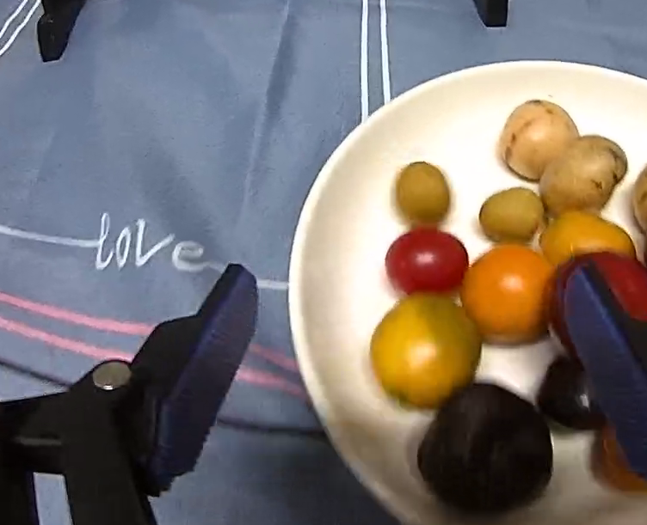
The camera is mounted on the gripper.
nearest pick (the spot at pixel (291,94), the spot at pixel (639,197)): The spot at pixel (639,197).
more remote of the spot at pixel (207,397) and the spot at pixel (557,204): The spot at pixel (557,204).
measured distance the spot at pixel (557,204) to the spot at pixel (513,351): 0.065 m.
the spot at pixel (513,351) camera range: 0.200 m.
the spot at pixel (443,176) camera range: 0.221 m.
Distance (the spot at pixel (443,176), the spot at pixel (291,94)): 0.118 m.
